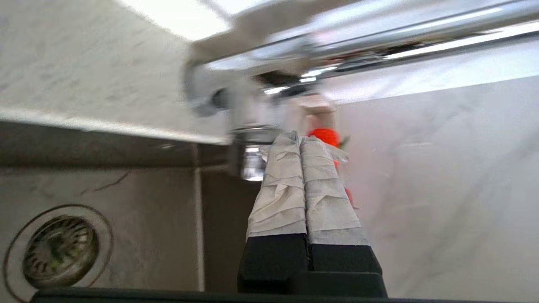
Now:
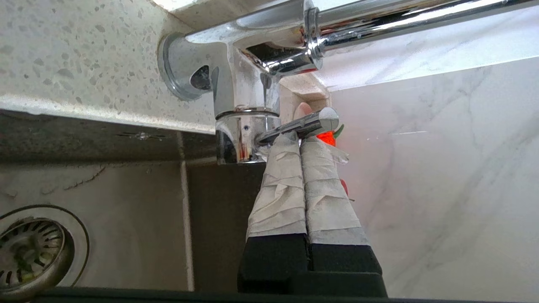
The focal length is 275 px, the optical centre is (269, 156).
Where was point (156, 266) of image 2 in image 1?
[170, 265]
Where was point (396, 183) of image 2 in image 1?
[399, 193]
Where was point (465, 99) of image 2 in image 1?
[466, 114]
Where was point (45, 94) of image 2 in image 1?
[98, 115]
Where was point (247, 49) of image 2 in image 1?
[258, 75]
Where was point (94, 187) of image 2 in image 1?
[117, 190]
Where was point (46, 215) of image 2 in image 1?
[77, 213]
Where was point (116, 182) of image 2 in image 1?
[137, 186]
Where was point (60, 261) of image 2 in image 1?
[87, 255]
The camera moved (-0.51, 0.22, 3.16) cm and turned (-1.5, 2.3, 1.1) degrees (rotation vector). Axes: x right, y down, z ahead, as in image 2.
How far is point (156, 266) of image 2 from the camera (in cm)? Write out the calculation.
Same point in image 1: (170, 265)
Lens distortion: small
Without the rotation = (170, 265) rotated by (1.5, -2.3, -1.1) degrees = (160, 260)
Disparity in y = 260 − 266 = -6 px, too small to triangulate
Depth ≈ 42.2 cm
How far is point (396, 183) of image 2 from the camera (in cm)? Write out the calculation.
Same point in image 1: (399, 193)
Lens distortion: small
Without the rotation = (399, 193) rotated by (1.5, -2.3, -1.1) degrees = (386, 183)
Disparity in x = 386 − 396 = -10 px
Pixels from centre = 386 − 269 = 117 px
Depth = (focal length × move right − pixels from centre × move ahead) / disparity = (275 × (-0.51) − 117 × 3.16) / (-10) = (-140.25 − 369.72) / (-10) = -509.97 / (-10) = 51.0 cm
